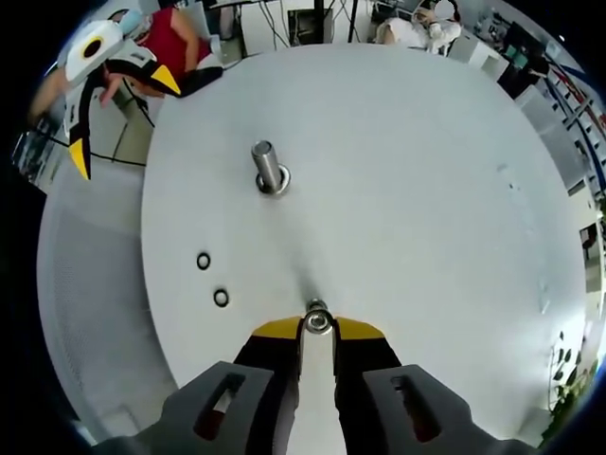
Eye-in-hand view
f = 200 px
From the camera, how far is the point at (181, 314) (cm)? Format: JSON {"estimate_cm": 17.7}
From the camera, how far is the point at (432, 357) (cm)? Format: JSON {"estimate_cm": 15.7}
From the camera, how far is the large upright bolt at (268, 162) (cm)? Format: JSON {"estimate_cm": 16.0}
From the camera, how far is the small washer at (317, 321) (cm)? Format: JSON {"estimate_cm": 12.5}
From the camera, how far is the point at (331, 137) (cm)? Format: JSON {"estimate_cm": 23.5}
